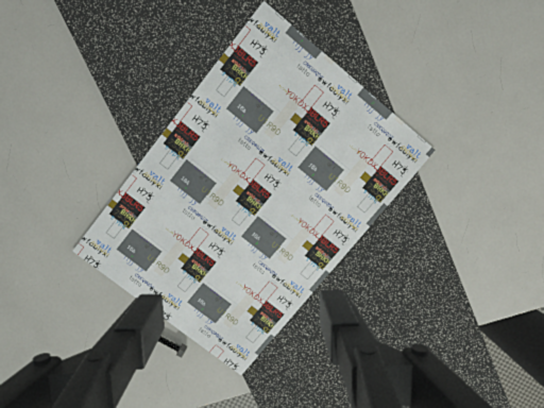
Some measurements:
* **depth reading for the bolt at pixel column 173, row 346:** 0.417 metres
* **viewer distance to the surface at column 510, row 71:** 0.388 metres
* **depth order the surface at column 268, row 256 vs the surface at column 542, row 310 - farther:** the surface at column 542, row 310
* **the surface at column 203, row 149 camera depth:** 0.392 metres
